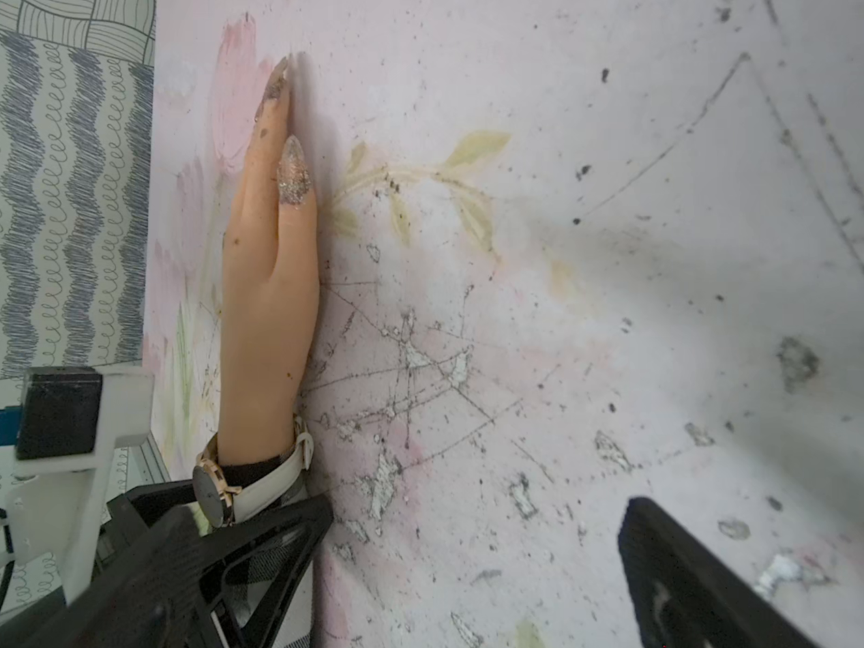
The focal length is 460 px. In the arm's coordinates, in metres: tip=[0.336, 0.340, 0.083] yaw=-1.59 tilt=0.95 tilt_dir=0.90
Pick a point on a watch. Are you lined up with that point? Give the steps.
Watch: at (213, 491)
Going straight down, the gripper lands at: (572, 454)
Gap right in the picture ≈ -0.153 m
Gap up in the picture ≈ -0.042 m
Picture right, in the arm's axes = (cos(yaw), sin(yaw)) = (cos(-1.59), sin(-1.59)) = (-0.019, -1.000)
Picture up, in the arm's axes = (-sin(yaw), cos(yaw)) = (1.000, -0.019)
Move = gap right × picture right + gap up × picture up = -0.153 × (-0.019, -1.000) + (-0.042) × (1.000, -0.019) = (-0.039, 0.154) m
Goal = tip + move = (0.336, 0.340) + (-0.039, 0.154) = (0.297, 0.494) m
Length of the move = √((-0.039)² + 0.154²) = 0.159 m
Lined up (within 0.02 m)? 0.159 ≥ 0.02, so no
